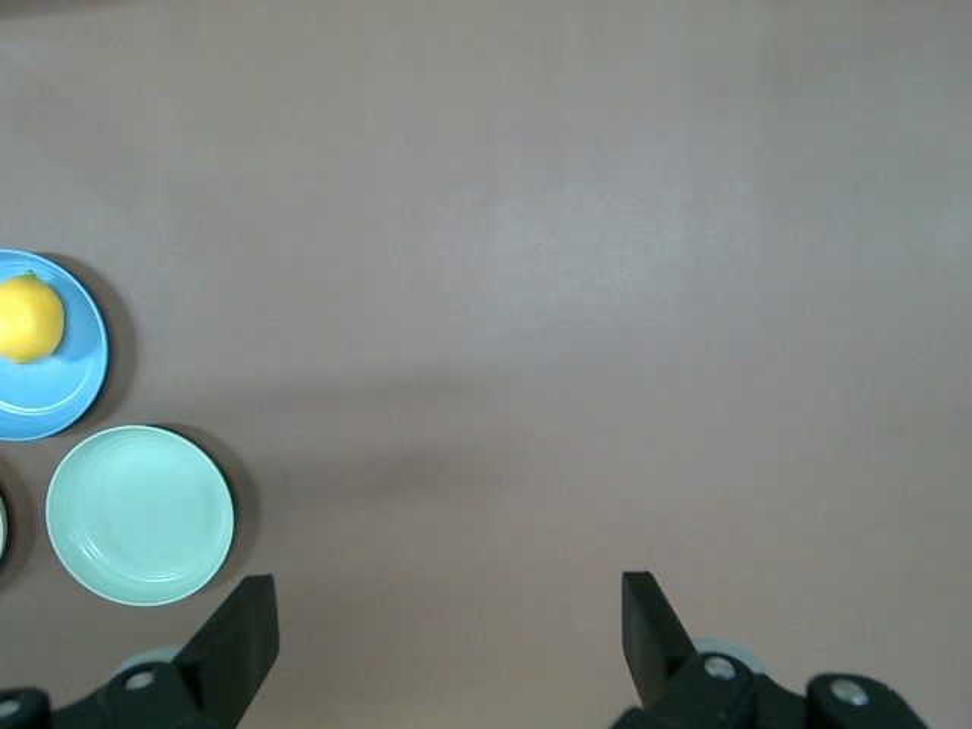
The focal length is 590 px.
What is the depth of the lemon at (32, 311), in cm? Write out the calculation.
Real size ≈ 8.8 cm
Edges: (32, 272), (32, 360)
Apparent size = 360 - 272 = 88 px
Distance = focal length × real size / apparent size = 590 × 8.8 / 88 = 59.0 cm
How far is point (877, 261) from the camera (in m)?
0.607
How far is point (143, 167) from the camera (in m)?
0.598
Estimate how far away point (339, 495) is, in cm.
63.9
